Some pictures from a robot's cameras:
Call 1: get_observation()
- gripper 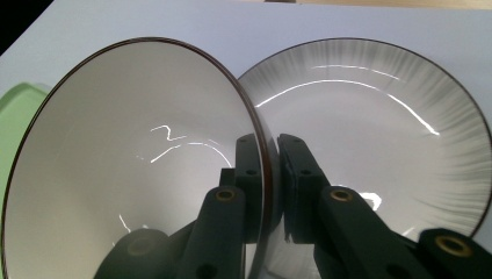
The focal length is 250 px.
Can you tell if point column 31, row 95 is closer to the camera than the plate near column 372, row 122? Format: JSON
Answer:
{"answer": false}
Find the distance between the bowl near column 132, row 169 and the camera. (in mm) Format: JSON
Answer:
{"answer_mm": 168}
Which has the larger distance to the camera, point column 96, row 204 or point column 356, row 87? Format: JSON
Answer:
{"answer": "point column 356, row 87"}
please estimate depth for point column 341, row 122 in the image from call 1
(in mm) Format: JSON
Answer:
{"answer_mm": 197}
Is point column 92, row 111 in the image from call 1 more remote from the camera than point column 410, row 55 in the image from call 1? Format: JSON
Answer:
{"answer": false}
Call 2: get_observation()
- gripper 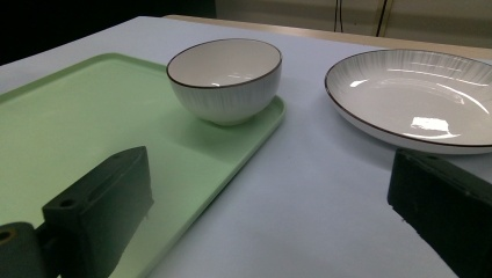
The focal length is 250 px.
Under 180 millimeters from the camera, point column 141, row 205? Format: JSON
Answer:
{"answer": true}
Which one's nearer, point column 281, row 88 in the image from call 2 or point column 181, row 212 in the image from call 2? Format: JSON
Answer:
{"answer": "point column 181, row 212 in the image from call 2"}
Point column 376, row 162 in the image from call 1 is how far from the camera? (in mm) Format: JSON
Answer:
{"answer_mm": 175}
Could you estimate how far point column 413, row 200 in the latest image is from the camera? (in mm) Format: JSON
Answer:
{"answer_mm": 78}
